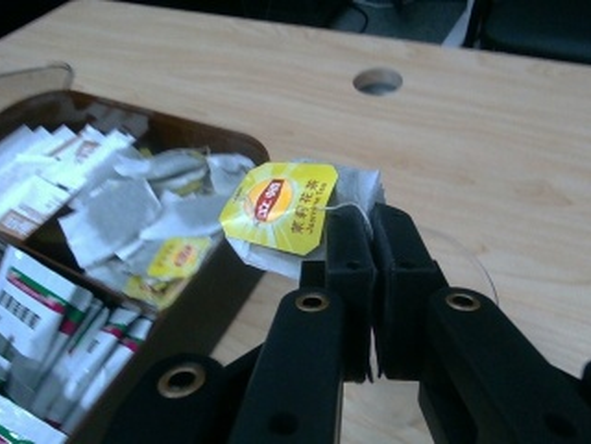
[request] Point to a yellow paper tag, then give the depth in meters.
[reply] (279, 209), 0.13 m
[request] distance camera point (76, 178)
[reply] 0.32 m
